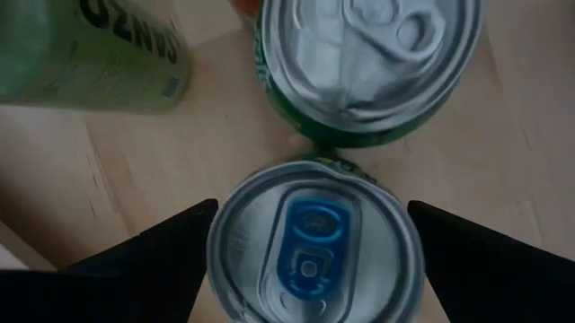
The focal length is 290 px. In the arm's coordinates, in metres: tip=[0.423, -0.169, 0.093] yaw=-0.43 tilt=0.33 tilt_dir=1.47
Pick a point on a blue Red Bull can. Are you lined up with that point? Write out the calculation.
Blue Red Bull can: pixel (310, 256)
Spot straight below the gripper: (316, 215)
Error right in the picture ≈ 0.000 m
Error up in the picture ≈ -0.001 m
Picture right, in the arm's axes = (cos(yaw), sin(yaw)) = (cos(-0.43), sin(-0.43)) = (0.909, -0.417)
Picture up, in the arm's axes = (-sin(yaw), cos(yaw)) = (0.417, 0.909)
Move = error right × picture right + error up × picture up = 0.000 × (0.909, -0.417) + (-0.001) × (0.417, 0.909) = (0.000, -0.001) m
Target = tip + move = (0.423, -0.169) + (0.000, -0.001) = (0.423, -0.170) m
Distance to move = √(0.000² + (-0.001)²) = 0.001 m
Lined up (within 0.02 m)? 0.001 < 0.02, so yes
